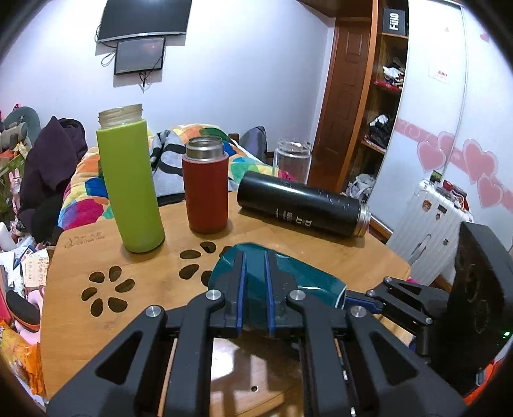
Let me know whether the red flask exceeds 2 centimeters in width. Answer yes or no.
Yes.

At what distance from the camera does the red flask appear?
Around 22.5 centimeters.

